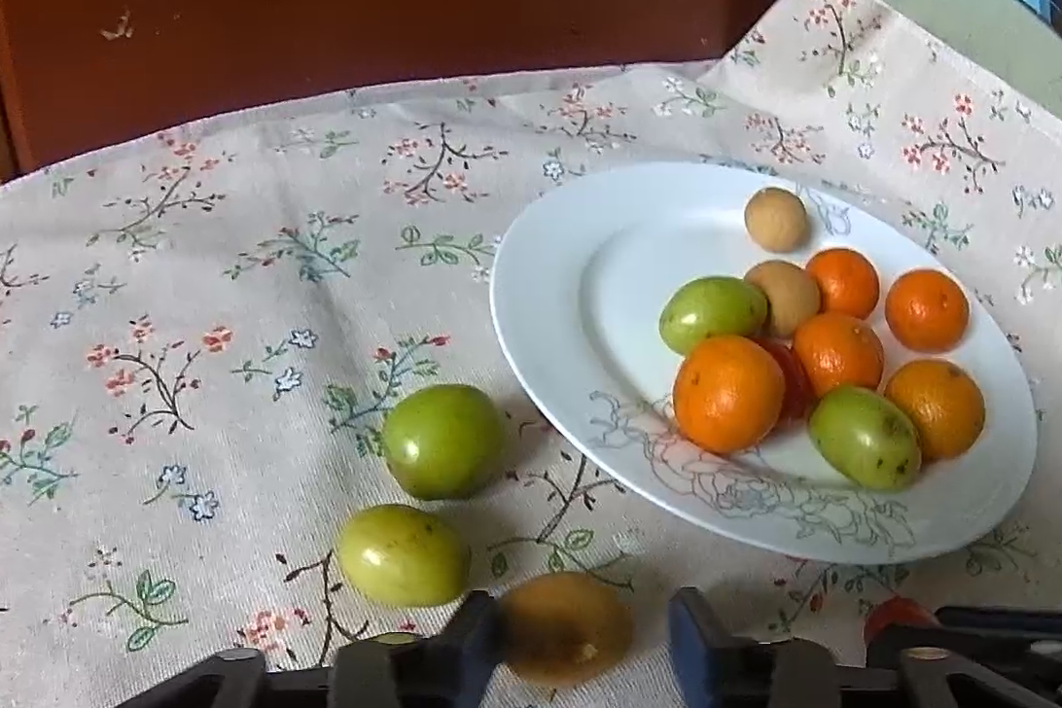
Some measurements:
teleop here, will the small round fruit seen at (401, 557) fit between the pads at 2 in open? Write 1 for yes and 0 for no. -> 1
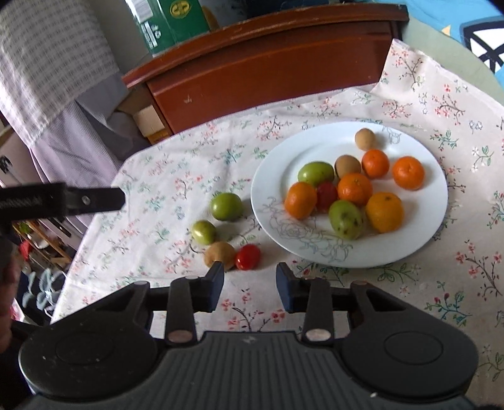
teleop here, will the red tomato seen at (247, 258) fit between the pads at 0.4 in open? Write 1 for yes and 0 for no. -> 0
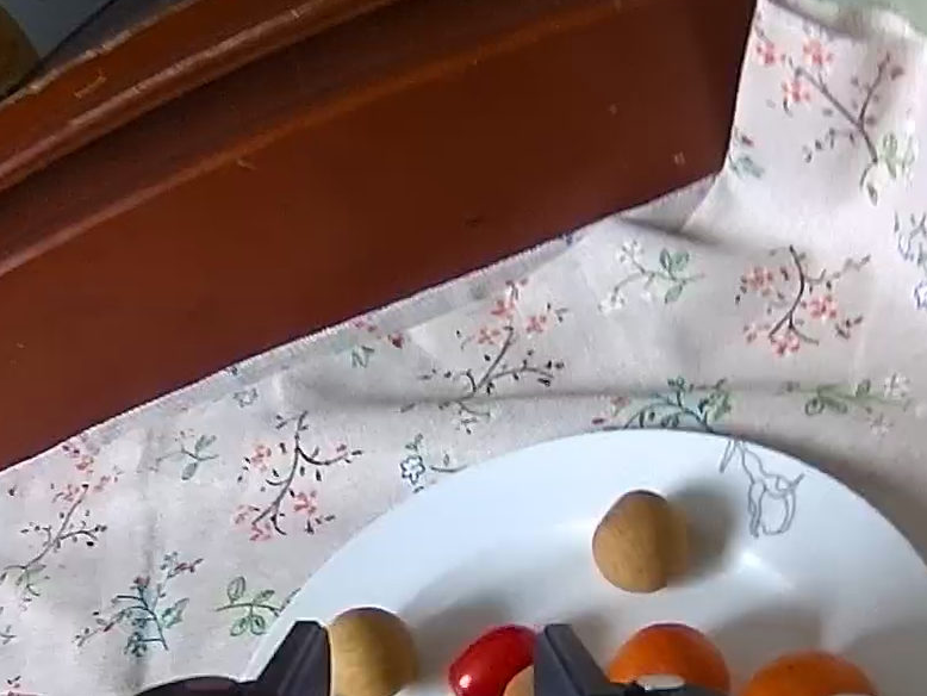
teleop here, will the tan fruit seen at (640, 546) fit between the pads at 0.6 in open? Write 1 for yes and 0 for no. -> 0
